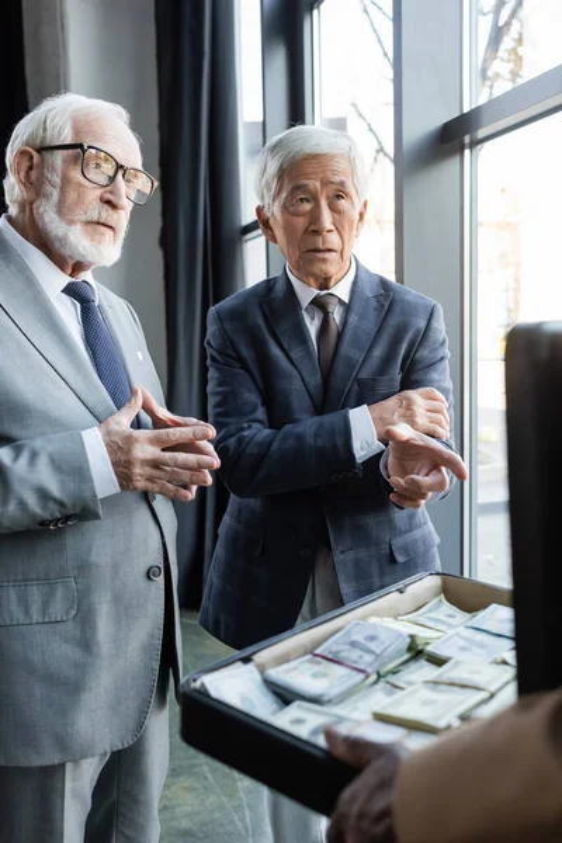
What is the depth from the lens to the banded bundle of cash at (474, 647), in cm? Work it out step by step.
Opposite edges: (427, 646), (513, 644)
True span across the line of sight ≈ 9.9 cm
Span in the image = √((513 - 427)² + (646 - 644)²) = 86 px
Focal length ≈ 760 px
Depth = focal length · true span / span in the image = 760 · 9.9 / 86 = 87.5 cm
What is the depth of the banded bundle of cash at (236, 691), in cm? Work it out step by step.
Opposite edges: (219, 669), (270, 720)
True span across the line of sight ≈ 7.6 cm
Span in the image = √((270 - 219)² + (720 - 669)²) = 72 px
Depth = focal length · true span / span in the image = 760 · 7.6 / 72 = 80.2 cm
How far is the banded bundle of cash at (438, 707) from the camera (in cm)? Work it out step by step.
Opposite edges: (374, 716), (489, 696)
True span across the line of sight ≈ 11.5 cm
Span in the image = √((489 - 374)² + (716 - 696)²) = 117 px
Depth = focal length · true span / span in the image = 760 · 11.5 / 117 = 74.7 cm
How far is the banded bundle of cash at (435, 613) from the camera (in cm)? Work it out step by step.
Opposite edges: (399, 620), (470, 614)
True span across the line of sight ≈ 9.5 cm
Span in the image = √((470 - 399)² + (620 - 614)²) = 71 px
Depth = focal length · true span / span in the image = 760 · 9.5 / 71 = 101.7 cm
